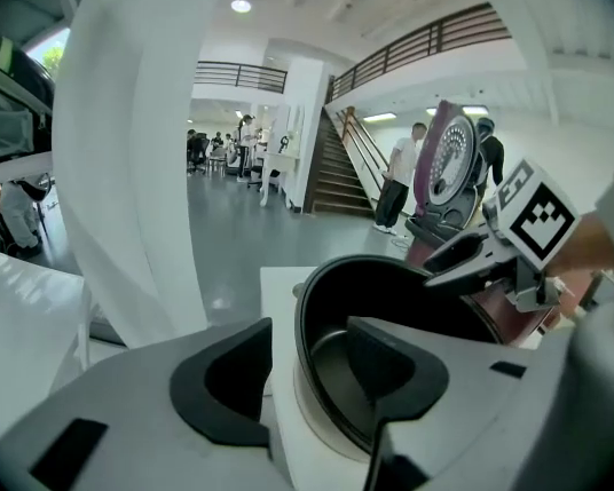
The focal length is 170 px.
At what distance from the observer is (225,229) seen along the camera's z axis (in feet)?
5.741

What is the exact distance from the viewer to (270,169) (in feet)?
7.419

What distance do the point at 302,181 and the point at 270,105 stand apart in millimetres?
3828

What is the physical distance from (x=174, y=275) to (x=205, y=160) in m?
4.702

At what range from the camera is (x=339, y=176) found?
3096 millimetres

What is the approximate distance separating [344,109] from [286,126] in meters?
1.965

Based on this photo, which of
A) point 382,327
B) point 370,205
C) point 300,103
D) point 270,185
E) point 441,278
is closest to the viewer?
point 382,327

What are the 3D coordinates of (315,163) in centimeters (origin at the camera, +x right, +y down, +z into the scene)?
(11.3, -108.2, 212.1)

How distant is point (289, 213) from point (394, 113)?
3.455 m

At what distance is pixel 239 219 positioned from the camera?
79.44 inches

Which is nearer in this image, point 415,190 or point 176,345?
point 176,345

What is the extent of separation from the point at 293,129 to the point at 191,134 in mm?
3196

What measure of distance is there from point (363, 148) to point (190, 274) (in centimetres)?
379.5

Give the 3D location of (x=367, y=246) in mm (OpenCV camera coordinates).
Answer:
(709, 17, 1977)

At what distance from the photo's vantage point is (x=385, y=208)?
2395 mm

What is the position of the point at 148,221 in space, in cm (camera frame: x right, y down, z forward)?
(-32.2, -4.5, 27.6)

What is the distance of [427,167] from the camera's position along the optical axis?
301 mm

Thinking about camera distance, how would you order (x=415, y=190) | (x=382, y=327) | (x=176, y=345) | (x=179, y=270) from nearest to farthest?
(x=176, y=345) < (x=382, y=327) < (x=415, y=190) < (x=179, y=270)

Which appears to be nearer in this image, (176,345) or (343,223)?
(176,345)

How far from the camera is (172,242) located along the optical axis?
384mm

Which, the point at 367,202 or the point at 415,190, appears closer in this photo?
the point at 415,190

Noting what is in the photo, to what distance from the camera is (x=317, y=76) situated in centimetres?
165.0

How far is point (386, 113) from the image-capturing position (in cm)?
316.1
